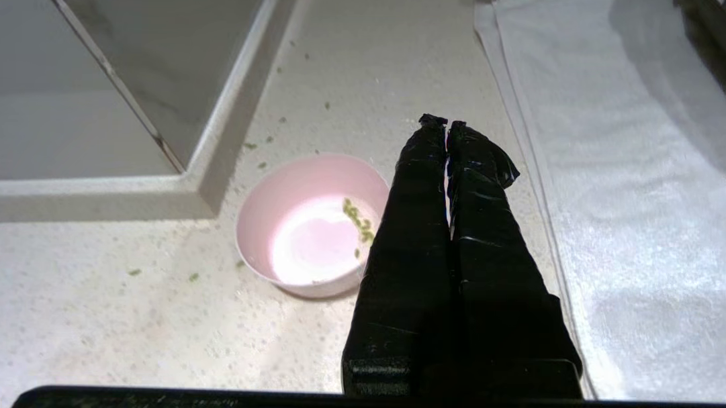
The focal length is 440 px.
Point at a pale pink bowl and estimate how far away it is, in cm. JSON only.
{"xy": [296, 234], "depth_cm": 36.5}
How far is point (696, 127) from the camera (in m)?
0.40
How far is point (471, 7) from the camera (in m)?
0.56
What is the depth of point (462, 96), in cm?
45.9
